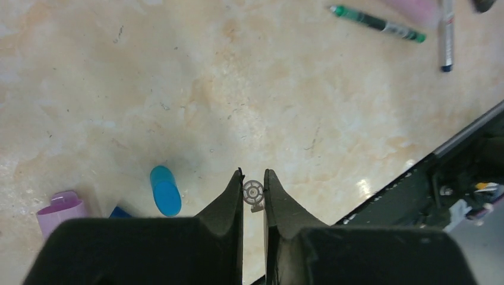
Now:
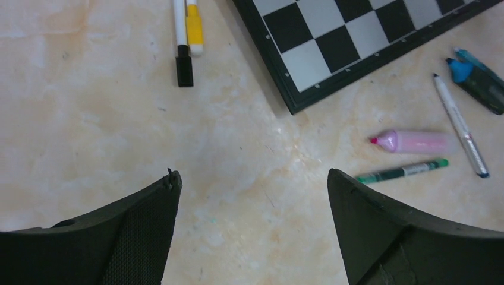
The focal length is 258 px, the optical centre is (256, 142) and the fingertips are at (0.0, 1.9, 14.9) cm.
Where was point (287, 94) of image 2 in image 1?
out of view
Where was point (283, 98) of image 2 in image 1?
out of view
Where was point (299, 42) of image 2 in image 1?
out of view
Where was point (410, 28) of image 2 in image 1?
out of view
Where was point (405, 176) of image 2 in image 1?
[384, 30]
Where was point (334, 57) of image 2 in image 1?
out of view
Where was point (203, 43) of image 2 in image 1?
out of view
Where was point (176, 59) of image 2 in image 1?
out of view
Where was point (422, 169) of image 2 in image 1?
[403, 31]
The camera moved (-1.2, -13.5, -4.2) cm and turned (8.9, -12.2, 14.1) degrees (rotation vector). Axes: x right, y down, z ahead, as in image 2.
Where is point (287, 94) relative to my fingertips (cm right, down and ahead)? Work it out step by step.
In image 1: out of view, so can't triangulate
Estimated depth ≈ 22.1 cm
Right of the camera = (x − centre x) × depth / focal length = (287 − 256) × 22.1 / 258 = 2.7 cm
Down from the camera = (y − centre y) × depth / focal length = (94 − 142) × 22.1 / 258 = -4.1 cm
From the fingertips = (right, down, depth) − fingertips = (2.7, -4.1, 22.1) − (0.0, 1.9, 14.9) = (2.7, -6.0, 7.2) cm
If I closed now, would that point be between the fingertips? no
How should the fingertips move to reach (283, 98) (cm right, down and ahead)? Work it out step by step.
In image 1: out of view, so can't triangulate
Estimated depth ≈ 22.1 cm
Right of the camera = (x − centre x) × depth / focal length = (283 − 256) × 22.1 / 258 = 2.3 cm
Down from the camera = (y − centre y) × depth / focal length = (98 − 142) × 22.1 / 258 = -3.8 cm
From the fingertips = (right, down, depth) − fingertips = (2.3, -3.8, 22.1) − (0.0, 1.9, 14.9) = (2.3, -5.7, 7.2) cm
If I closed now, would that point be between the fingertips? no
